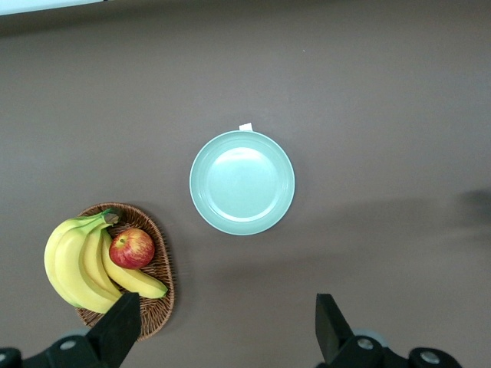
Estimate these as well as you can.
Question: Seen from the wrist camera, if a straight sideways move brings the gripper against the apple, which side of the apple, left or right, stays untouched?
Answer: Left.

Question: Should a stitched panorama frame go on the right or left edge to reveal more space on the apple's side of the gripper?
Answer: Left.

